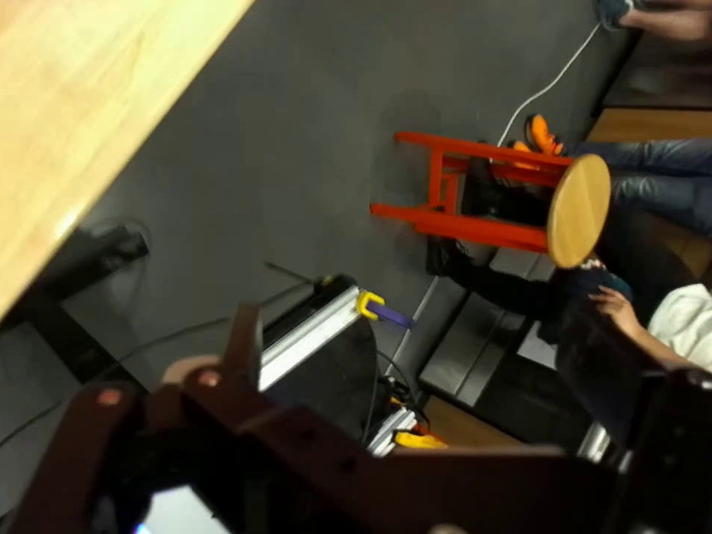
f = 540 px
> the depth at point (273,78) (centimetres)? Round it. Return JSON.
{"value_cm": 186}
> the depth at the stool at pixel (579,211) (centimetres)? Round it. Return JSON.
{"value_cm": 219}
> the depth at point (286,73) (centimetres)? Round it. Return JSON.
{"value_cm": 190}
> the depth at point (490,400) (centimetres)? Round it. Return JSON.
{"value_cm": 332}
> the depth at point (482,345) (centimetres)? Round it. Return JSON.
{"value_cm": 361}
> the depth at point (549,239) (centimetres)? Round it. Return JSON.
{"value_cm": 207}
